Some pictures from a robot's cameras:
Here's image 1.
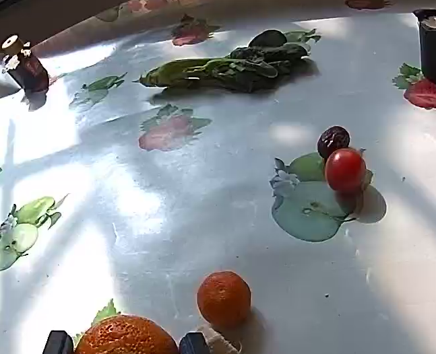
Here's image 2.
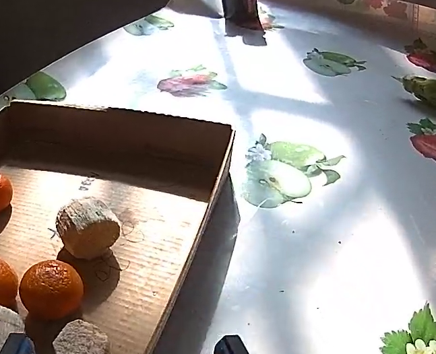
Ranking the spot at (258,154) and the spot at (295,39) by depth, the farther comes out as the spot at (295,39).
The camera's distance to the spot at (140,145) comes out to 12 inches.
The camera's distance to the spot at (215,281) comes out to 9 inches.
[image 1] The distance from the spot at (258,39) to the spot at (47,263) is 12 inches.
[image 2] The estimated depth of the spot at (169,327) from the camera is 8 inches.
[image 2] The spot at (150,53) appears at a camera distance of 20 inches.
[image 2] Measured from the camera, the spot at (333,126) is 15 inches away.
